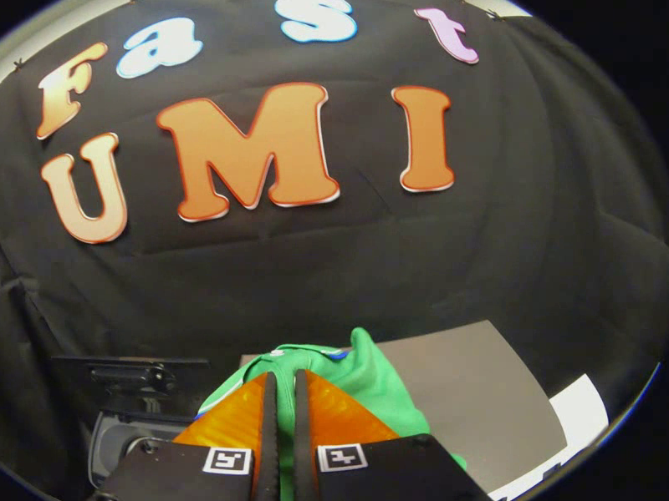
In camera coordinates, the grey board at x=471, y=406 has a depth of 35.7 cm.
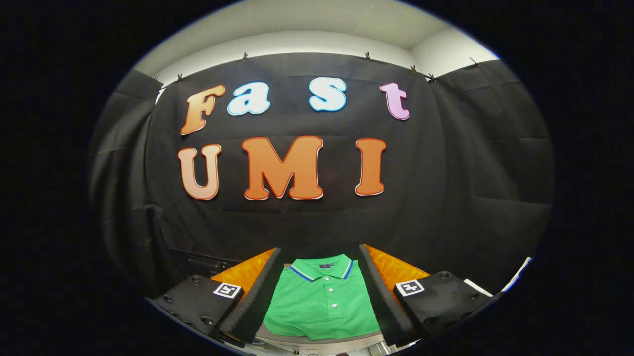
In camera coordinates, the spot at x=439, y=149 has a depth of 80.8 cm.
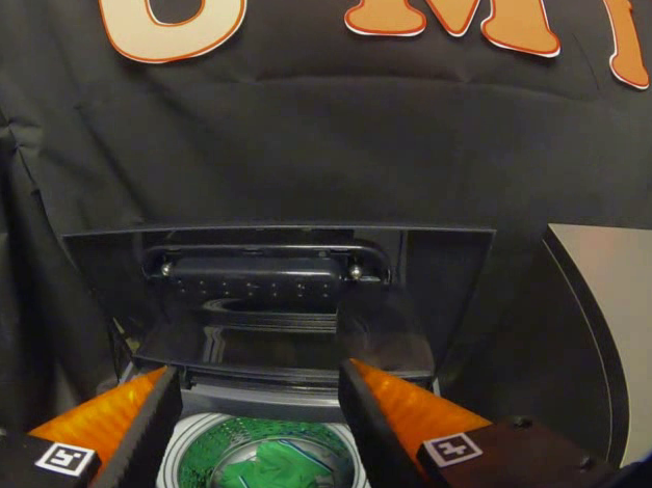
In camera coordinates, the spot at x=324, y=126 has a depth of 51.3 cm.
